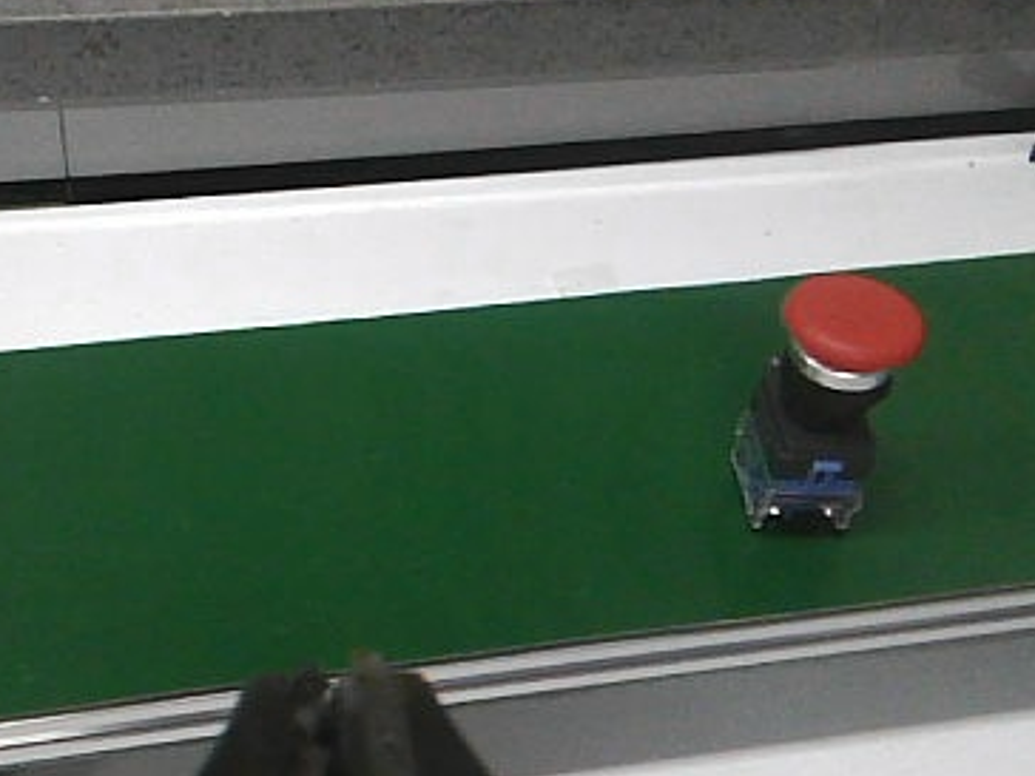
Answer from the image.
Q1. Is the red button at <851, 322> small enough across to fit a 20mm opening?
A) Yes B) No
A1. B) No

